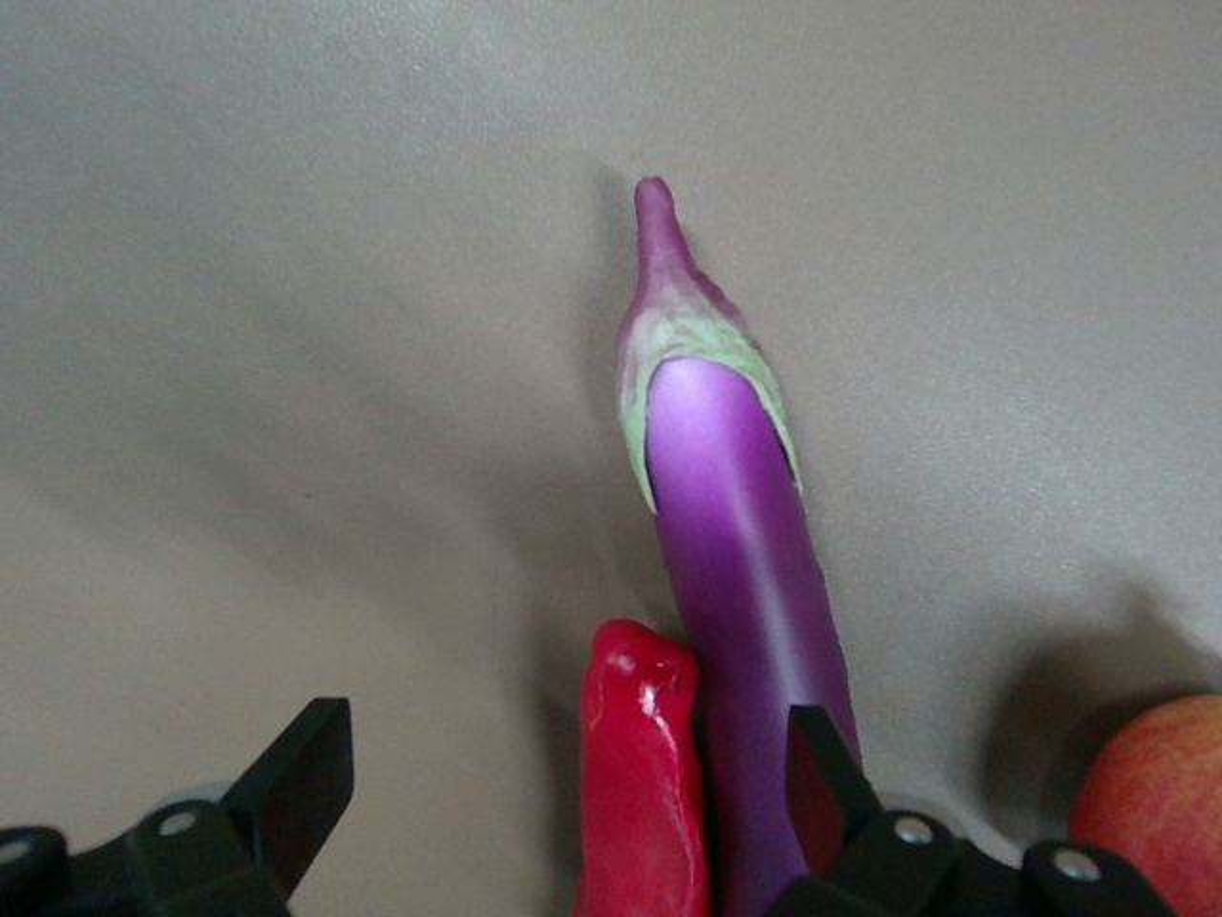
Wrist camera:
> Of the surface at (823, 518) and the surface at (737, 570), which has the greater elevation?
The surface at (737, 570)
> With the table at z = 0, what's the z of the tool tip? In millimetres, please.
49mm
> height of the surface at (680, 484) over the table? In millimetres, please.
40mm
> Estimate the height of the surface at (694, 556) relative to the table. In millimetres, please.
40mm
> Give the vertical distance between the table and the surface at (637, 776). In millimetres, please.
48mm
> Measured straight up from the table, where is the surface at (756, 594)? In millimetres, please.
46mm
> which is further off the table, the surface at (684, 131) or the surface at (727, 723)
The surface at (727, 723)
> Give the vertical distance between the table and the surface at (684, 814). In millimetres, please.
48mm
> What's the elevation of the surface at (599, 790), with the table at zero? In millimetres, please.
44mm
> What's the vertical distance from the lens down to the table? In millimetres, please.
196mm
